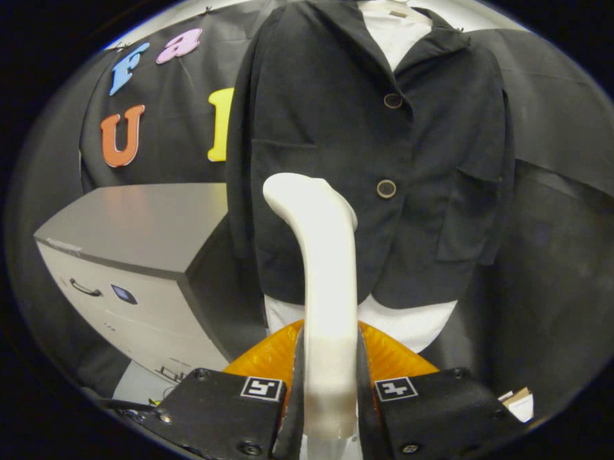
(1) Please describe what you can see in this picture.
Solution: A gripper holds a white, curved-top object in front of a black jacket hung over a white garment, with a grey box-shaped machine and colourful letters on a dark backdrop to the left.
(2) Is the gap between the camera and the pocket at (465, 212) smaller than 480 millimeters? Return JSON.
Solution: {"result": true}
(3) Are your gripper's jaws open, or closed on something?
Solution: Closed on a white object
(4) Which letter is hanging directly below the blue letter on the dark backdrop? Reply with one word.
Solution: U
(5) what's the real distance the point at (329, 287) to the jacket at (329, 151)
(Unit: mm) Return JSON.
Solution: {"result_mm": 176}
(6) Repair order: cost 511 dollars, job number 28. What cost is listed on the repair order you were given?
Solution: 511 dollars
